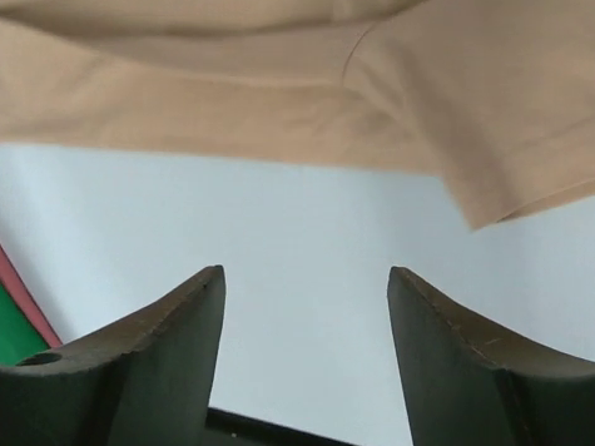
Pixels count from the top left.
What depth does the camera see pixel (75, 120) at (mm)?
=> Approximately 397 millimeters.
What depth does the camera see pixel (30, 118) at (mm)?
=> Approximately 426 millimeters.
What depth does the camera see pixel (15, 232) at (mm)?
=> Approximately 564 millimeters.
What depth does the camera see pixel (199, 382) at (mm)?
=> Approximately 119 millimeters.
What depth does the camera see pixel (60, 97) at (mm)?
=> Approximately 390 millimeters.
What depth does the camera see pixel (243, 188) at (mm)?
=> Approximately 347 millimeters.
